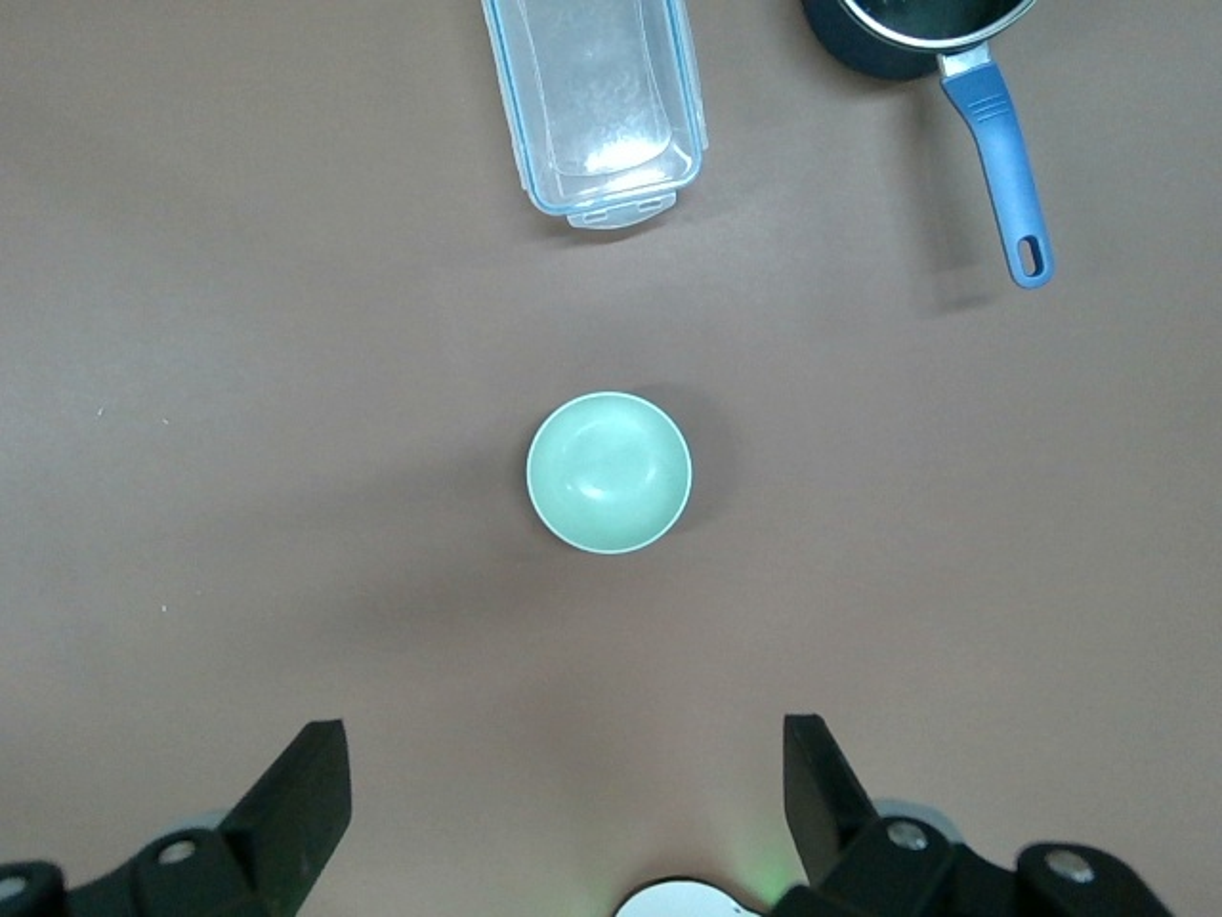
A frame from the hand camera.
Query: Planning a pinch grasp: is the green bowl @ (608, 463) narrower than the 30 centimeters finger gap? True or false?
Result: True.
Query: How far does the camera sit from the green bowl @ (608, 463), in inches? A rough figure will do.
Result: Approx. 25 inches.
